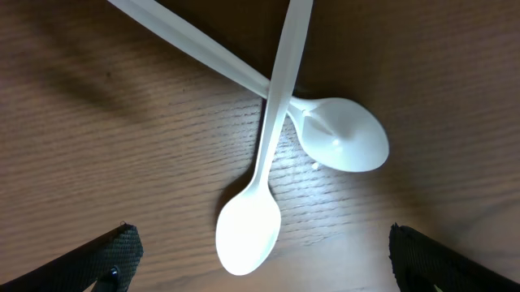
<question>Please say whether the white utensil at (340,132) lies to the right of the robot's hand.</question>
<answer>Yep.</answer>
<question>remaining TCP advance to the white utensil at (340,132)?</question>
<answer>Around 2.3 in.</answer>
